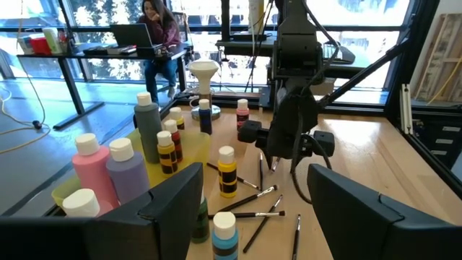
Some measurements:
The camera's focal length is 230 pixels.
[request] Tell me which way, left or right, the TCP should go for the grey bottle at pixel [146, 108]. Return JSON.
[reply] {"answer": "left"}
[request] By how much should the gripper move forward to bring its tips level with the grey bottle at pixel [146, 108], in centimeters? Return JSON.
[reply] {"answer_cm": 37.5}
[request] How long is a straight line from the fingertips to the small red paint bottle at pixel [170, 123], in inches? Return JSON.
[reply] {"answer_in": 16.8}
